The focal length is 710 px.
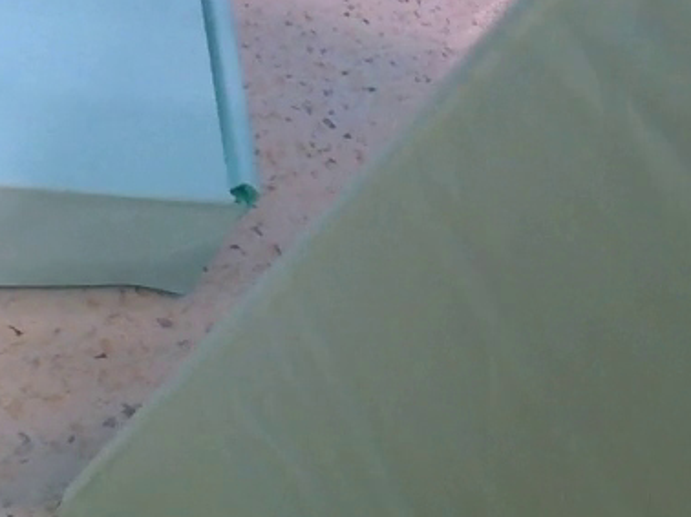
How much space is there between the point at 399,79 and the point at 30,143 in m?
0.17

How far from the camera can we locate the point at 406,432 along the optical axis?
6.0cm

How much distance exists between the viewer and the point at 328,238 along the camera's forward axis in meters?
0.06

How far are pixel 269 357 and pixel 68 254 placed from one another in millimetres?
109

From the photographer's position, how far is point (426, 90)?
284 mm

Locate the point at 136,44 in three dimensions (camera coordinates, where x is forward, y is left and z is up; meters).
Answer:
(0.163, 0.048, 0.049)

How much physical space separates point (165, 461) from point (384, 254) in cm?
3.4

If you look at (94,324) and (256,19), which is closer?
(94,324)

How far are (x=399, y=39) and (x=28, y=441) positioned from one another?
206 mm

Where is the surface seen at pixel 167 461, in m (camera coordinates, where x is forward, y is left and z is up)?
(0.074, 0.019, -0.022)

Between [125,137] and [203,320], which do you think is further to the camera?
[203,320]

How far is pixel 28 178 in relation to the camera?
0.444ft

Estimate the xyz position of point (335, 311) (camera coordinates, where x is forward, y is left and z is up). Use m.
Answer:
(0.064, 0.001, -0.005)

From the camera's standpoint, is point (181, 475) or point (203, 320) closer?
point (181, 475)

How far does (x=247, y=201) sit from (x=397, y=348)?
110mm

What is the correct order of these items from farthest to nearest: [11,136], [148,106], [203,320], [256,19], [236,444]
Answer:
[256,19]
[203,320]
[148,106]
[11,136]
[236,444]

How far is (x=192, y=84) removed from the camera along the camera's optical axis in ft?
0.55

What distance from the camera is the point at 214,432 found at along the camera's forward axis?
7.0 cm

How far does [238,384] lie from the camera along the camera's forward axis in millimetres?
69

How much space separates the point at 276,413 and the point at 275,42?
203mm

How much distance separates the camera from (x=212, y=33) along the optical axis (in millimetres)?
177

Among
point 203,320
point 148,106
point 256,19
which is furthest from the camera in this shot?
point 256,19

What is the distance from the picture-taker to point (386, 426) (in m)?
0.06
